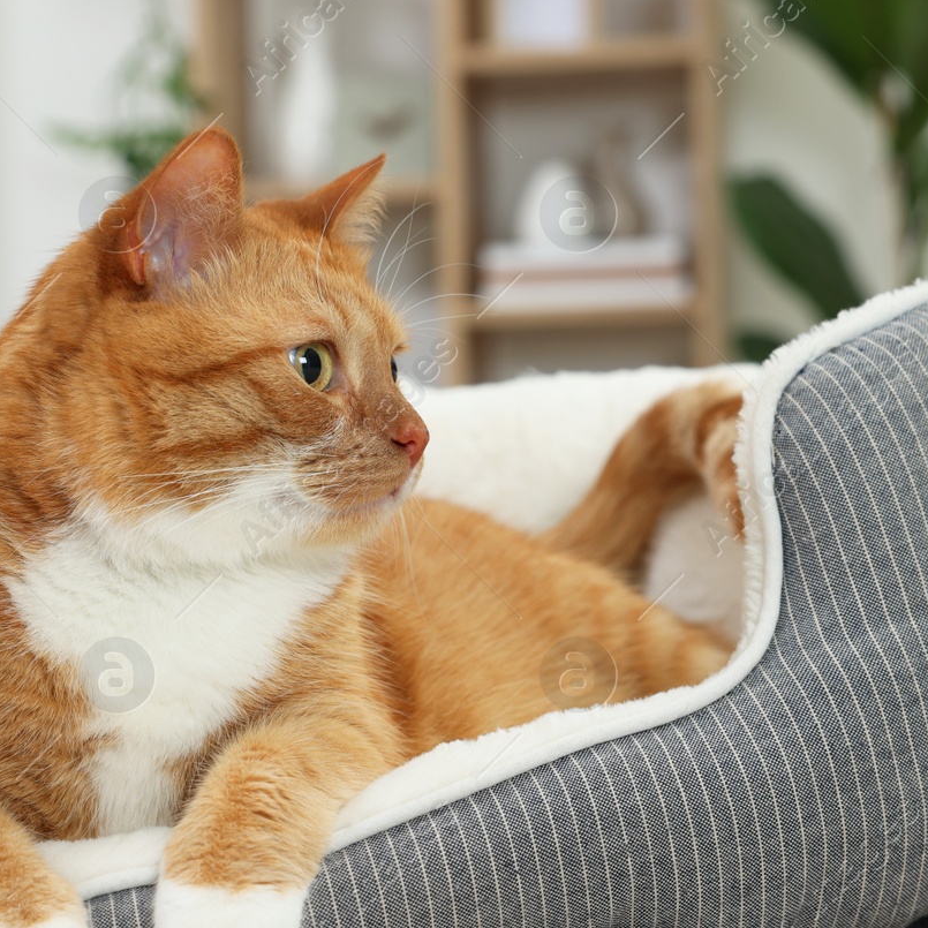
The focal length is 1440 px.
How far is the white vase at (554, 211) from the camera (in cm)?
318.0
